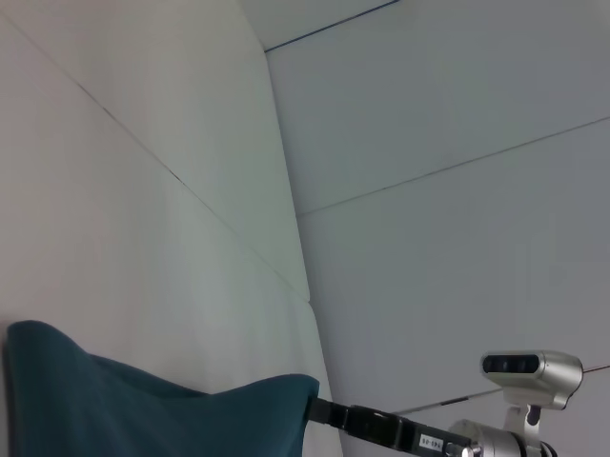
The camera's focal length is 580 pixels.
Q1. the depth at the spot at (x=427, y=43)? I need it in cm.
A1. 111.6 centimetres

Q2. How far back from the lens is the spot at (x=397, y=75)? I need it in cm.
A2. 111.3 centimetres

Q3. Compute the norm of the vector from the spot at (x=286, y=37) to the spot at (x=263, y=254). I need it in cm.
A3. 59.6 centimetres

